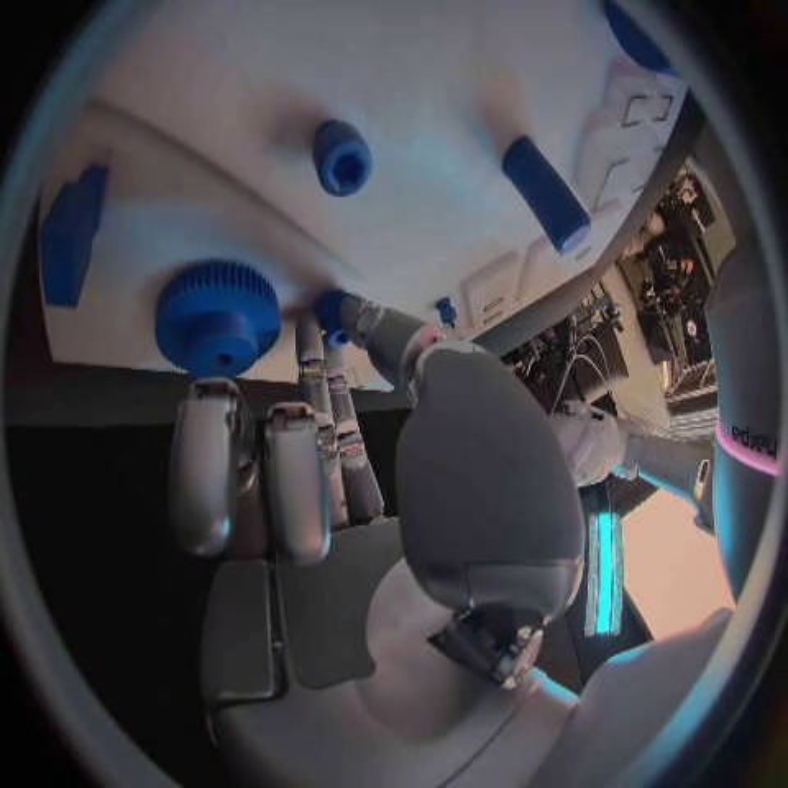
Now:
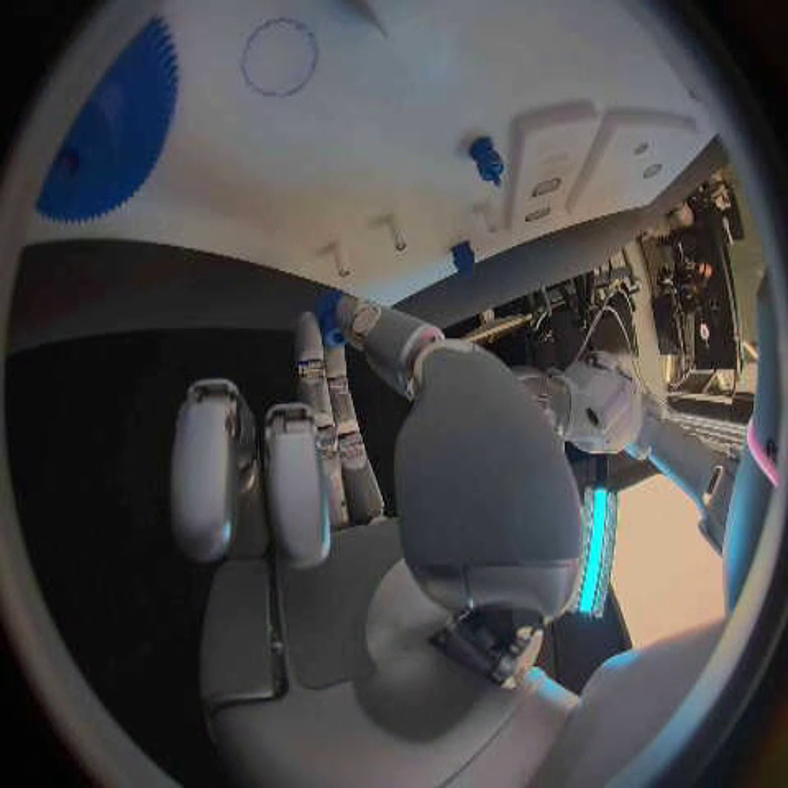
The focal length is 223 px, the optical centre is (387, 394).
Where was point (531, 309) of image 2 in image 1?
[520, 357]
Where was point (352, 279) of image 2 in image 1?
[361, 383]
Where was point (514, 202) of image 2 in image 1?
[473, 316]
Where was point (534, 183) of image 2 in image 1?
[484, 304]
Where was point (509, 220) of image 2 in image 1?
[473, 324]
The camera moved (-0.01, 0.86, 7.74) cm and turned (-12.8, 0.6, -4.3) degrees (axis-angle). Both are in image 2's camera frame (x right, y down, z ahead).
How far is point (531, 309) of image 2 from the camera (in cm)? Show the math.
Match in image 1: (520, 357)
Lens distortion: too large to triangulate
Depth by eye ≈ 124.7 cm
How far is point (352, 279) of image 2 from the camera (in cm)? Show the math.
Match in image 1: (361, 383)
Lens distortion: too large to triangulate
Depth by eye ≈ 19.1 cm
